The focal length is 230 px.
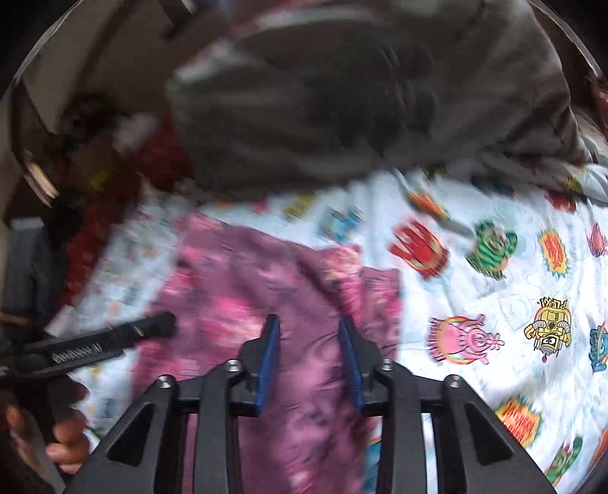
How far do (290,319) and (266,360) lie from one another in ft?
0.197

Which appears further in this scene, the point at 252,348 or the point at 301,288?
the point at 301,288

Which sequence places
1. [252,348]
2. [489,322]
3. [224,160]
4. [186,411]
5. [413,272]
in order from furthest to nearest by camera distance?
[224,160]
[413,272]
[489,322]
[252,348]
[186,411]

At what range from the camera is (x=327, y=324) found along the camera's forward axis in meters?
0.138

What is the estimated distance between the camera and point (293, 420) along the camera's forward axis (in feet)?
0.332

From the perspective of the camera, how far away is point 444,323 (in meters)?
0.137

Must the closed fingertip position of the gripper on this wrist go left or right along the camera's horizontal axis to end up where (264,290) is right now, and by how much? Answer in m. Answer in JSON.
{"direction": "left", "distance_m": 0.031}

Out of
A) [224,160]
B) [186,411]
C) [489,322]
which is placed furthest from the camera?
[224,160]

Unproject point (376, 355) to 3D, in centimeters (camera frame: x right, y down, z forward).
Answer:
(2.7, 3.9, 8.6)

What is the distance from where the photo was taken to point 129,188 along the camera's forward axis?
635mm

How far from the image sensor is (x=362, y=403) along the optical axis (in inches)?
2.57

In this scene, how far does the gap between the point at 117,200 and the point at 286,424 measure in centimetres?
95.5

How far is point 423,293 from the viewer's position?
0.516 ft

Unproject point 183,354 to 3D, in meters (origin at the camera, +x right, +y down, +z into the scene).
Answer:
(-0.092, 0.070, 0.146)

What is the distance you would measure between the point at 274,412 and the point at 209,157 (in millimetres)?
375

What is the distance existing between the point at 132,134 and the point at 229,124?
488 mm

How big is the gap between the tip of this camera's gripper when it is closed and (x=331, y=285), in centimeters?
3.1

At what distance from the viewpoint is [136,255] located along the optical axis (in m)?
0.391

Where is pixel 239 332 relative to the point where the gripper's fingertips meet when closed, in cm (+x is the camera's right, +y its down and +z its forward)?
(-4.7, 1.3, 1.9)

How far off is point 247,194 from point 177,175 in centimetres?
34.4

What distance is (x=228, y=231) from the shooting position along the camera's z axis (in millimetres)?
199

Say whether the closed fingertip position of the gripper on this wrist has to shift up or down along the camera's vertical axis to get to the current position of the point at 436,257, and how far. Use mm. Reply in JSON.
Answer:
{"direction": "up", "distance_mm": 38}

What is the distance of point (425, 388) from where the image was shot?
0.068 metres

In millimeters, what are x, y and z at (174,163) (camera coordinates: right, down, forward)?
(-349, -251, 507)

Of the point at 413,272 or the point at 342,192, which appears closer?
the point at 413,272

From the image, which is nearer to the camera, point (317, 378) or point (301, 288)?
point (317, 378)
